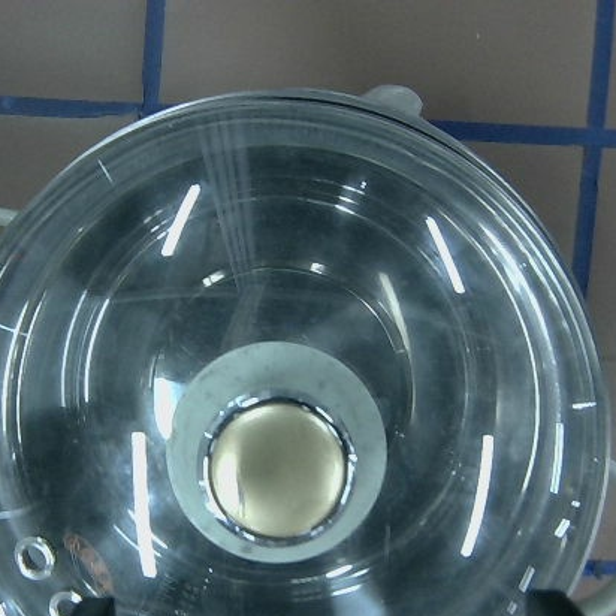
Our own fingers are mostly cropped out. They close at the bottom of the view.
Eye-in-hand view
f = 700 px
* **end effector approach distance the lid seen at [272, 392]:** 2 in
